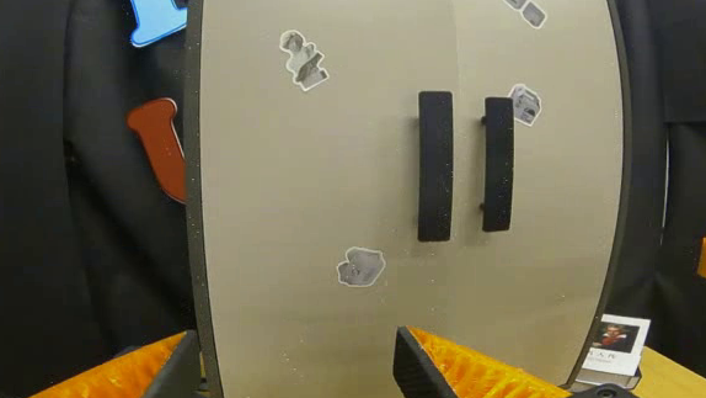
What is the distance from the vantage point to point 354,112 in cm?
34.5

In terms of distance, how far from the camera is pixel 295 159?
346 millimetres

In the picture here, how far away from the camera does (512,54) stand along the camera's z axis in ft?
1.17

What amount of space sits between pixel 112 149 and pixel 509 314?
897 millimetres

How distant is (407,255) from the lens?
0.38 m

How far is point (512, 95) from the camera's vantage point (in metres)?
0.36

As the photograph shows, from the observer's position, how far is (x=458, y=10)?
1.113ft

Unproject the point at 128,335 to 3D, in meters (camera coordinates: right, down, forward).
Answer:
(-0.620, 0.461, 0.943)

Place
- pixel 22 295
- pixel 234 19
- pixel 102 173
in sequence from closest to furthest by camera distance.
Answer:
pixel 234 19 < pixel 22 295 < pixel 102 173

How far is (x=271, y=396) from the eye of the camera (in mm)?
398

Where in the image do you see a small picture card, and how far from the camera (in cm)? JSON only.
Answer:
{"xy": [616, 345], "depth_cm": 57.2}

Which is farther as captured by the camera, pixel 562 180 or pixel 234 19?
pixel 562 180

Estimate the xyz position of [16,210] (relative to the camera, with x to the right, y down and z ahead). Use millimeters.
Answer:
(-664, 45, 585)

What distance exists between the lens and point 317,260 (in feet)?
1.21

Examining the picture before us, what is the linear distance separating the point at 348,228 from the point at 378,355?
0.17 m

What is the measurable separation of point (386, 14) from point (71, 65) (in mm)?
806

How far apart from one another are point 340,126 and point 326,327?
22.4 cm

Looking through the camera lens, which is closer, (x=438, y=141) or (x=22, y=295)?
(x=438, y=141)

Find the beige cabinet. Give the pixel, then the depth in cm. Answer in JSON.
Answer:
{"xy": [397, 133], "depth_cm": 35.4}
